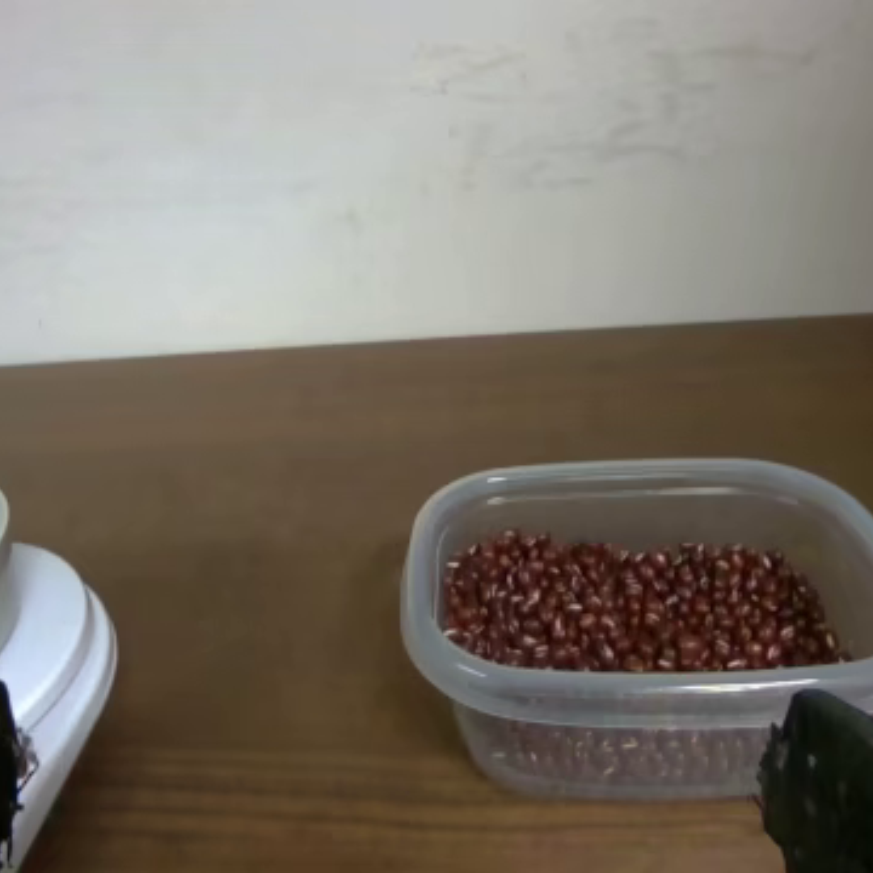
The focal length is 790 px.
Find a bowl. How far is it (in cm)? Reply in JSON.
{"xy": [573, 735], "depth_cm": 24.1}
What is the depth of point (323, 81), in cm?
53.9
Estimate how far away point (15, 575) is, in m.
0.335
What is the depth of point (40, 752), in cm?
27.7
